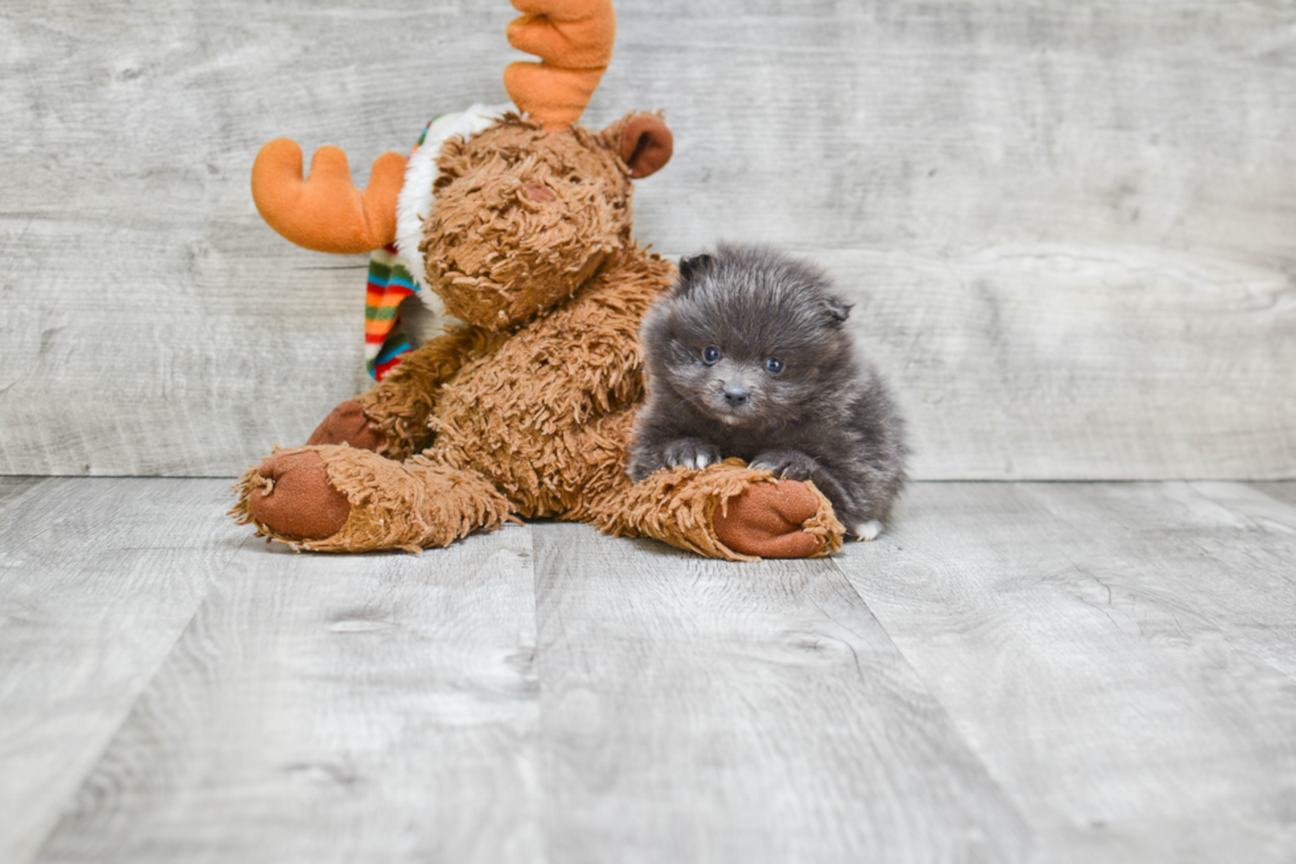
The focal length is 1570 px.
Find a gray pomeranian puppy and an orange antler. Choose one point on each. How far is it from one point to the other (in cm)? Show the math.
Gray pomeranian puppy: pixel (767, 383), depth ~ 91.0 cm
Orange antler: pixel (327, 197), depth ~ 98.0 cm
Gap across the image ~ 29.3 cm
Depth gap = 98.0 - 91.0 = 7.0 cm
Total distance = sqrt(gap across the image**2 + depth gap**2) = sqrt(29.3**2 + 7.0**2) = 30.1 cm
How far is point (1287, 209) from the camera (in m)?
1.163
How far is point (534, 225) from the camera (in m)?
0.927
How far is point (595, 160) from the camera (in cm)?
97.4
